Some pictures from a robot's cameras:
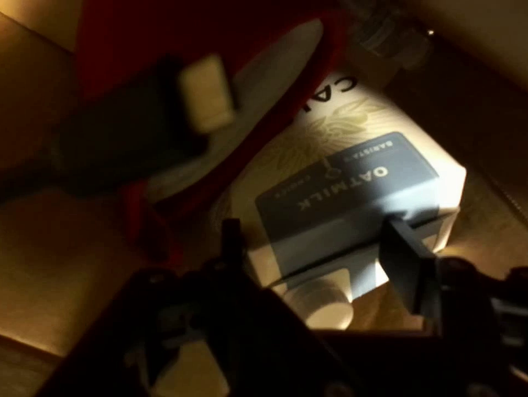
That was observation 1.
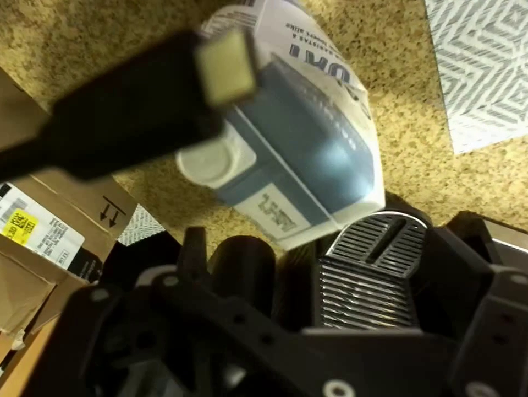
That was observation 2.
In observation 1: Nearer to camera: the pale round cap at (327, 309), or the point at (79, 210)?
the pale round cap at (327, 309)
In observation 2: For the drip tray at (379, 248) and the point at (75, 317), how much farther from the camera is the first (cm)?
30.0 cm
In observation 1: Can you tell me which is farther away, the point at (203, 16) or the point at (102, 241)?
the point at (102, 241)
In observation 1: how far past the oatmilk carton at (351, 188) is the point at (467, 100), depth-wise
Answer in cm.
6.5 cm
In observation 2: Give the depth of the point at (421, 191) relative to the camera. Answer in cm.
42.1 cm
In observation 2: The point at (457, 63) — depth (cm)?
33.5 cm
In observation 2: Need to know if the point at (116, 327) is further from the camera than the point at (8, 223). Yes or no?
no
